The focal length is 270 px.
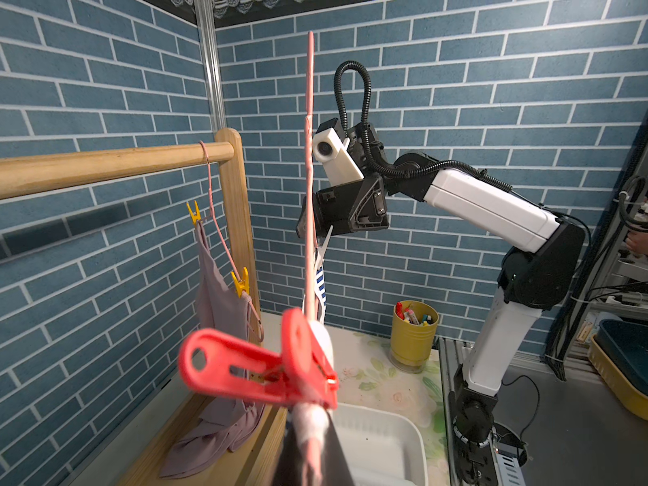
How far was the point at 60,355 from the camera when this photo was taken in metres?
0.480

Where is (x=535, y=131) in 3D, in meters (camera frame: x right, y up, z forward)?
(0.473, 0.232, 0.652)

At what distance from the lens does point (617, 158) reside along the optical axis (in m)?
0.626

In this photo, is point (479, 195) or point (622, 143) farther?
point (622, 143)

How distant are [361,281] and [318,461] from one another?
33.99 inches

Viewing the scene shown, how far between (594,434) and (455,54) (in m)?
0.853

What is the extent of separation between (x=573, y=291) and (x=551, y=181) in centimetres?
27.8

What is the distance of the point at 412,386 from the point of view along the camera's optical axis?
0.717 metres

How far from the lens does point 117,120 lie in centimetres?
55.4

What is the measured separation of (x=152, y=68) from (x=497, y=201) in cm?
74.0

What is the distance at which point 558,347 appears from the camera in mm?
765

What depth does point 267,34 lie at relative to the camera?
2.445ft

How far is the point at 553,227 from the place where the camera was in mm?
390

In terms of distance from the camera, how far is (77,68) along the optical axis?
48.2cm

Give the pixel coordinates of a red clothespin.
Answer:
[259,369]

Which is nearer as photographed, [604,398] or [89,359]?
[89,359]

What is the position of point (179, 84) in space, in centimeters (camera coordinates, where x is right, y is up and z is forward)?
(-36.8, 37.4, 69.5)

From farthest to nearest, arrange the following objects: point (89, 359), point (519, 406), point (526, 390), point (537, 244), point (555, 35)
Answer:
point (526, 390) > point (519, 406) > point (555, 35) > point (89, 359) > point (537, 244)
